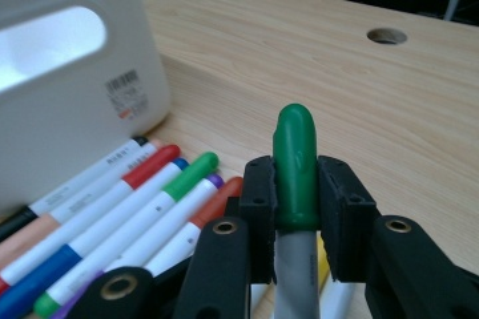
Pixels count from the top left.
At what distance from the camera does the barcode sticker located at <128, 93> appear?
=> ~21 cm
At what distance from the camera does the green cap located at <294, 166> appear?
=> ~10 cm
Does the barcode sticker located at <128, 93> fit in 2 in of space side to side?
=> Yes
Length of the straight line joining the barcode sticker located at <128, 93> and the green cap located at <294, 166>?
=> ~17 cm
